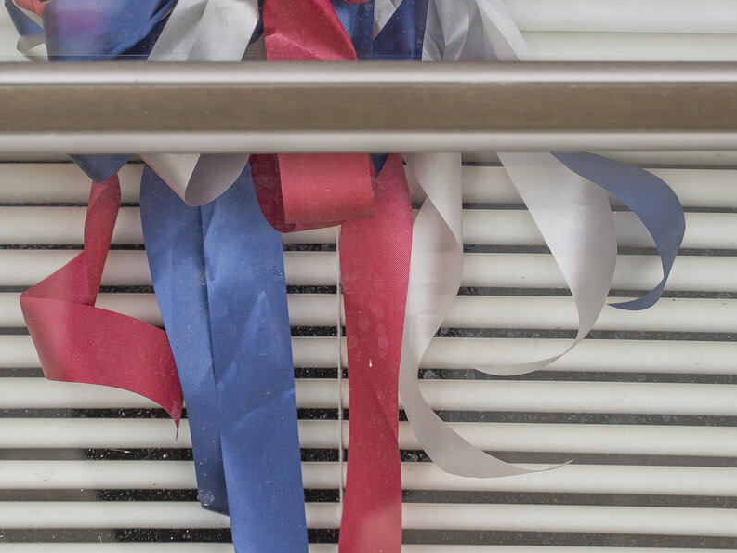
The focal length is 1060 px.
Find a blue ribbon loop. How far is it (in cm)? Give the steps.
Location: (641, 205)
Edges: (591, 152), (670, 269)
Span in the image = √((670 - 591)² + (269 - 152)²) = 141 px
Physical span ≈ 7.0 cm
Depth = focal length × physical span / span in the image = 1060 × 7.0 / 141 = 52.6 cm
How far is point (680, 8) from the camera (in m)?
0.53
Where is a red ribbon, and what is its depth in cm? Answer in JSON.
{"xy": [376, 415], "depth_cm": 52.9}
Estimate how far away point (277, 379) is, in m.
0.52
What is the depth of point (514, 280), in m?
0.54
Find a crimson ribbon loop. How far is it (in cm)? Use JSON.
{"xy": [312, 39], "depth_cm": 48.4}
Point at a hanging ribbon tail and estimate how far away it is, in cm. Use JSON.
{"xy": [243, 395], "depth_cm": 51.3}
